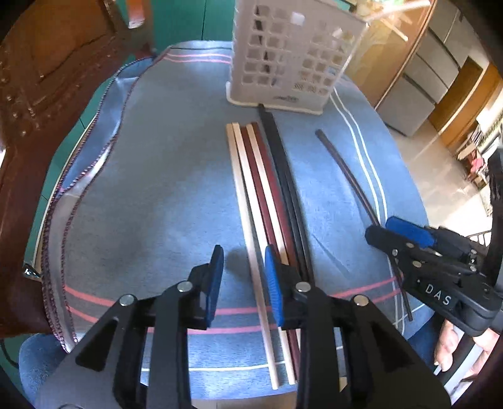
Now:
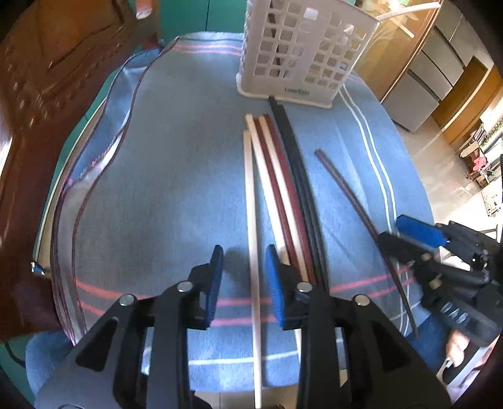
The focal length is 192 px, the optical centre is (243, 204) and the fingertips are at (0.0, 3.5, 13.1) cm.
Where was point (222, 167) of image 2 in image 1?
[211, 176]
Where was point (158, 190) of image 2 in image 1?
[149, 198]
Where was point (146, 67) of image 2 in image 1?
[137, 77]
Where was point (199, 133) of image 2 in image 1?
[190, 142]
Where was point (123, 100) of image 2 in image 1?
[115, 110]
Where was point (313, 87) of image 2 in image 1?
[303, 94]
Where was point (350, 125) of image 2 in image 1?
[342, 131]
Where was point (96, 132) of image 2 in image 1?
[87, 143]
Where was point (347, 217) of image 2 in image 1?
[336, 225]
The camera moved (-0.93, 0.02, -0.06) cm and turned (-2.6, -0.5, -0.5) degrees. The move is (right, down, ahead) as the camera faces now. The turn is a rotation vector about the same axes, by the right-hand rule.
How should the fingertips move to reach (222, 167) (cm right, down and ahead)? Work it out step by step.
Match in image 1: (211, 176)
Lens distortion: small
Without the rotation = (211, 176) rotated by (2.6, 0.5, 0.5) degrees = (213, 167)
Shift in x = 213 − 222 = -9 px, too small to triangulate
Depth ≈ 14.8 cm
Right of the camera = (x − centre x) × depth ÷ focal length = (222 − 243) × 14.8 ÷ 192 = -1.6 cm
Down from the camera = (y − centre y) × depth ÷ focal length = (167 − 204) × 14.8 ÷ 192 = -2.9 cm
Offset = (right, down, depth) − fingertips = (-1.6, -2.9, 14.8) − (0.0, 3.5, 13.1) = (-1.6, -6.4, 1.7) cm
Between the fingers? no
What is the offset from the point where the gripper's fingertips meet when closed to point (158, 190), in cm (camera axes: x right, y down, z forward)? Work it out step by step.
Match in image 1: (149, 198)
Lens distortion: too large to triangulate
Depth ≈ 13.0 cm
Right of the camera ≈ -6.1 cm
Down from the camera ≈ -1.0 cm
Offset = (right, down, depth) − fingertips = (-6.1, -1.0, 13.0) − (0.0, 3.5, 13.1) = (-6.1, -4.5, -0.1) cm
Between the fingers? no
